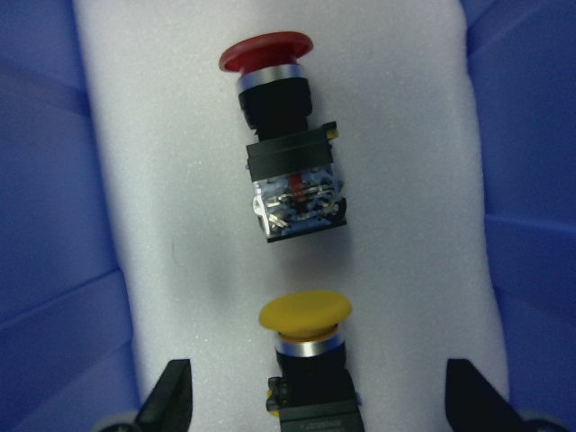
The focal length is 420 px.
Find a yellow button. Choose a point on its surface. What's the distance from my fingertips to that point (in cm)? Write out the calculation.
Where the fingertips would meet: pixel (322, 367), depth ≈ 16.0 cm
Yellow button: pixel (302, 315), depth ≈ 16.9 cm
Ahead = object depth − fingertip depth = 16.9 − 16.0 = 0.9 cm
Right of the fingertips ≈ -0.7 cm
Down from the fingertips ≈ -1.8 cm
Distance = √(ahead² + right² + down²) = √(0.9² + (-0.7)² + (-1.8)²) = 2.1 cm
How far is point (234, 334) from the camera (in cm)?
19.7
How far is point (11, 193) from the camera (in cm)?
13.6
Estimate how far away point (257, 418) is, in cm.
19.9
